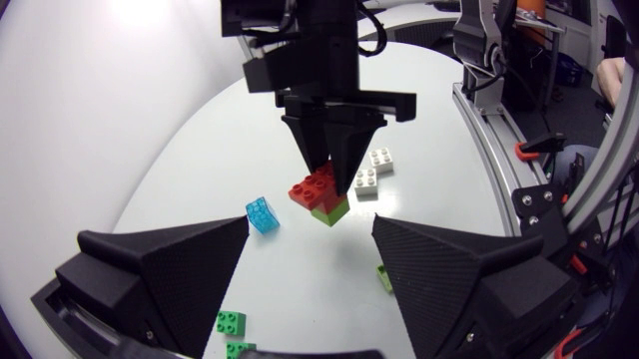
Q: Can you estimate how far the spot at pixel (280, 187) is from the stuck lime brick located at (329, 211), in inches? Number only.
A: 6.7
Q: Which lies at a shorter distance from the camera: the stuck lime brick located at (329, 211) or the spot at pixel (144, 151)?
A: stuck lime brick located at (329, 211)
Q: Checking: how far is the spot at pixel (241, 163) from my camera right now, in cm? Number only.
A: 46.5
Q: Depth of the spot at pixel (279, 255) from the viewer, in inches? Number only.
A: 11.3
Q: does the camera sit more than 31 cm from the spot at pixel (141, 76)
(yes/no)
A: Yes
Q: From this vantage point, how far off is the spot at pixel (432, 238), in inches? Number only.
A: 2.5
